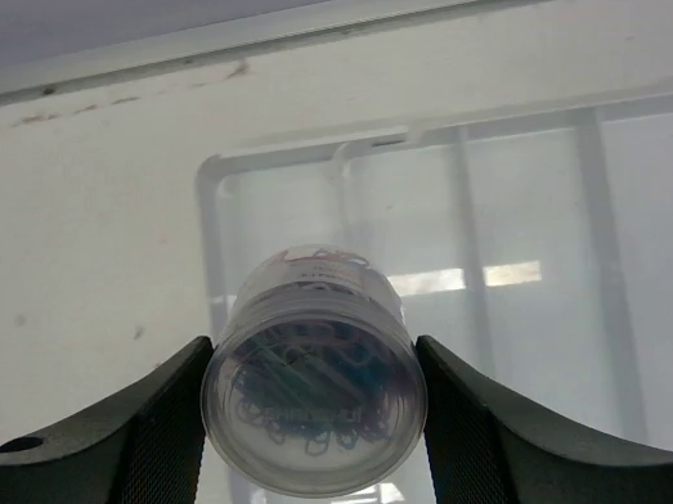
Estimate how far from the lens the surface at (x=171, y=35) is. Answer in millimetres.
369 millimetres
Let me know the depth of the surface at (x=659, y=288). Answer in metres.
0.330 metres
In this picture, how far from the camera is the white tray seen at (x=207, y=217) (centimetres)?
35.2 centimetres
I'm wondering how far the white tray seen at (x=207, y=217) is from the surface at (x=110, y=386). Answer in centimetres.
13.7 centimetres
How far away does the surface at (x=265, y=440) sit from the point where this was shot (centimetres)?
13.1 centimetres
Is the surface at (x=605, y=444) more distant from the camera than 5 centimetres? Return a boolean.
true
